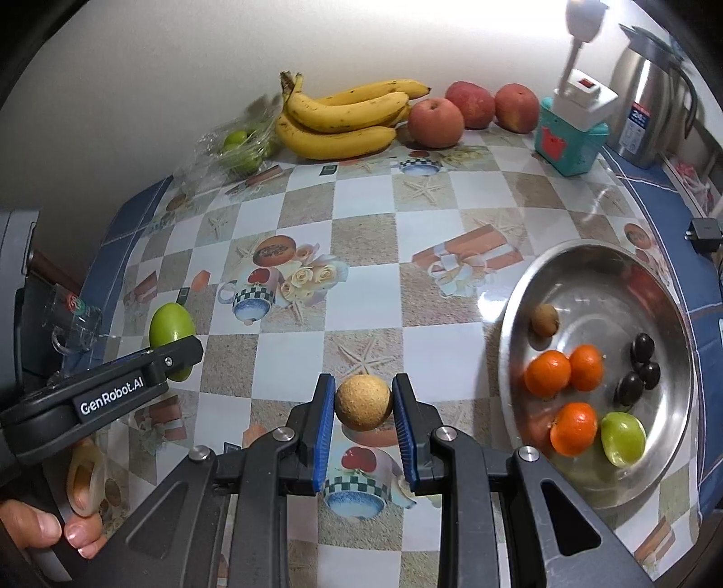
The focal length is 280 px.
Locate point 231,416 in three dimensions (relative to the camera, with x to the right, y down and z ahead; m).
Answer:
(-0.116, 0.095, 0.218)

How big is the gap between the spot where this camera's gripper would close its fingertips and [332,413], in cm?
3.0

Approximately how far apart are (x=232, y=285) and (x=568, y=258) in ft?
1.08

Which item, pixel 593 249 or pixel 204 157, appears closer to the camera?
pixel 593 249

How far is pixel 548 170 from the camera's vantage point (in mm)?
257

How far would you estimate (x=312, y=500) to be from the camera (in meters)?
0.18

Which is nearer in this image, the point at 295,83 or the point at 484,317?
the point at 484,317

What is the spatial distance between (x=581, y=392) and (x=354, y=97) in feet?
1.37

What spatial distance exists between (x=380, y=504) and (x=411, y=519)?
27 mm

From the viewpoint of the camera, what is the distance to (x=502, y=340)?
16.9cm

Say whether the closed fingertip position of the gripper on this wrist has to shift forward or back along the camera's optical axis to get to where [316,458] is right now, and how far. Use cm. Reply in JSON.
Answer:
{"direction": "back", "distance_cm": 5.9}

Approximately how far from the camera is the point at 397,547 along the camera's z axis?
15.0 centimetres

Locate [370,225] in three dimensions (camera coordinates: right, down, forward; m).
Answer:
(0.011, -0.085, 0.266)

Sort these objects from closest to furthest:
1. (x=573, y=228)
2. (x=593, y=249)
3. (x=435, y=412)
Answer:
(x=435, y=412)
(x=593, y=249)
(x=573, y=228)

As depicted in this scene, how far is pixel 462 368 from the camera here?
19.8cm

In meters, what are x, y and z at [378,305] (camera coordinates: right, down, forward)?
(0.016, -0.004, 0.232)

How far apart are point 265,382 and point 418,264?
0.558 ft

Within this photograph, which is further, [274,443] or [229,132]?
[229,132]

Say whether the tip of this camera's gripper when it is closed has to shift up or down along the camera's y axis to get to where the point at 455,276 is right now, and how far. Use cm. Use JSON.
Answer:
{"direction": "up", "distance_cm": 6.7}

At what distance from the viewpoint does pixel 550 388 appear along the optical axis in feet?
0.50

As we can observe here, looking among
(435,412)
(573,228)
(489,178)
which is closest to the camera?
(435,412)

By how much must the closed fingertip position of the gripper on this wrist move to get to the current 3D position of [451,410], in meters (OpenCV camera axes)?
(0.066, 0.037, 0.058)

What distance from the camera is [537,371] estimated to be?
158mm

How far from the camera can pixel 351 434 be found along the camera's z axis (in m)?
0.20

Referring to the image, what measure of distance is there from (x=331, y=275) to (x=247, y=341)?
0.333 ft

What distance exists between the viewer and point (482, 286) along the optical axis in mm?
219

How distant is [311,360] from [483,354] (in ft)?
0.46
